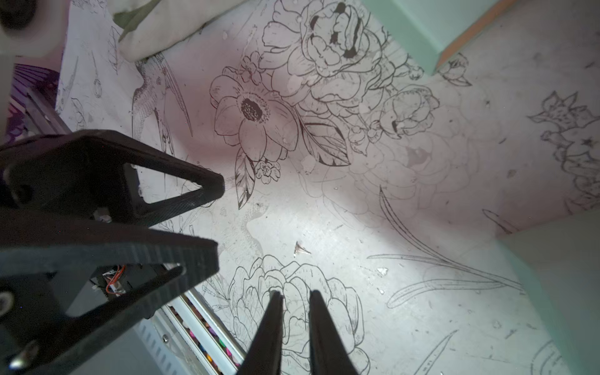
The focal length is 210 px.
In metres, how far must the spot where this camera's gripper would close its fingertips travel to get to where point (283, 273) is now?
0.09

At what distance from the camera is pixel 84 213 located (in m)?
0.13

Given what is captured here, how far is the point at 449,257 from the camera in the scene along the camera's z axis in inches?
5.07

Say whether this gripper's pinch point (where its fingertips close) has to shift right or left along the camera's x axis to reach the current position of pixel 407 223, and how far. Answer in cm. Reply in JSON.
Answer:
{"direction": "right", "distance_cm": 7.3}

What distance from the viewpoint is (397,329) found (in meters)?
0.15

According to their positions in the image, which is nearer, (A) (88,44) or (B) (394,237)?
(B) (394,237)

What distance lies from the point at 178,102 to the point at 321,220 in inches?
7.10

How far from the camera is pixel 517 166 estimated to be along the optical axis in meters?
0.11

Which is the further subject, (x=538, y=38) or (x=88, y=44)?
(x=88, y=44)

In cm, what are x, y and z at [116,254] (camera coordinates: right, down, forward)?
(-6.0, 2.2, 7.1)

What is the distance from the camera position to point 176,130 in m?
0.22

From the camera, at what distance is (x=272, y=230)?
0.596ft

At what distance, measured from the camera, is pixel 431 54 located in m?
0.10

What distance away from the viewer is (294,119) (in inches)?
6.40

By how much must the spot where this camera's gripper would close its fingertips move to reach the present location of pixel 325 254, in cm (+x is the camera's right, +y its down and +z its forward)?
(2.3, 0.0, 6.8)

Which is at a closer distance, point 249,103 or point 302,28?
point 302,28

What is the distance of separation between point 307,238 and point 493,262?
0.11 metres

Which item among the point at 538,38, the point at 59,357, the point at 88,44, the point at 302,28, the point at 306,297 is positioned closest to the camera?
the point at 59,357

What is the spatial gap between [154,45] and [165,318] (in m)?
0.29

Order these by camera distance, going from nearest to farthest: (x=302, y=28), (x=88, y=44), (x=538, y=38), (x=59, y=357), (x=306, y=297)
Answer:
(x=59, y=357), (x=538, y=38), (x=302, y=28), (x=306, y=297), (x=88, y=44)

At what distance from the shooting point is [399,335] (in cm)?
14.6

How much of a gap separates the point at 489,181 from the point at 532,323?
0.08m

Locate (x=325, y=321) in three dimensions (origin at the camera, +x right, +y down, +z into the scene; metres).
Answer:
(0.011, 0.046, 0.075)

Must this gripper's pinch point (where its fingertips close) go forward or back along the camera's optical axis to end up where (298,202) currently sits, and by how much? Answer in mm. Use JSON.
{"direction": "forward", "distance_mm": 73}

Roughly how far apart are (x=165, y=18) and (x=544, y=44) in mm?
276

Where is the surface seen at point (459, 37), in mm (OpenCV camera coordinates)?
(71, -59, 91)

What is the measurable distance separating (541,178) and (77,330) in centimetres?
21.7
